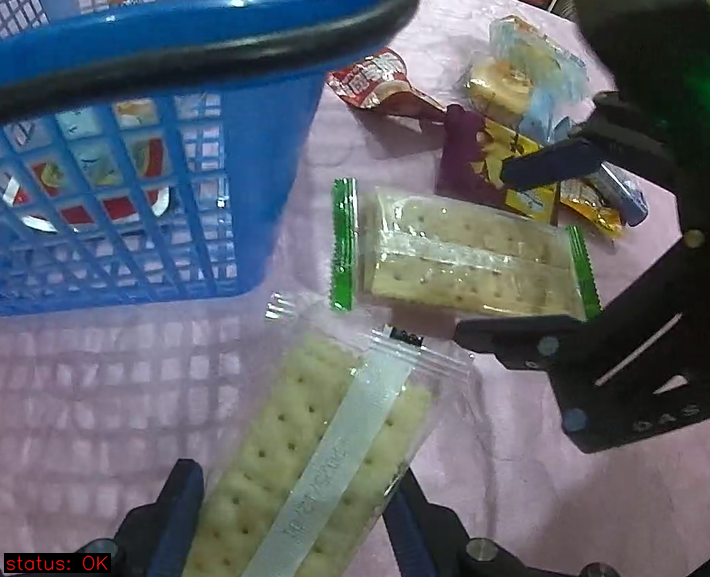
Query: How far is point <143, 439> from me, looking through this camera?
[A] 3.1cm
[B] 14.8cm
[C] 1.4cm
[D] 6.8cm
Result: [B]
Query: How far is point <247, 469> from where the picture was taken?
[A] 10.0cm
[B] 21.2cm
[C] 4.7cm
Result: [A]
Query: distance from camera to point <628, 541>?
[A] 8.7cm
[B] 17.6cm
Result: [B]
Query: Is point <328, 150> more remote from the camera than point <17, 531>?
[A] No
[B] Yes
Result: [B]
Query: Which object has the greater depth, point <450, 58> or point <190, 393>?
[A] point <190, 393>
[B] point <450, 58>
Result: [B]
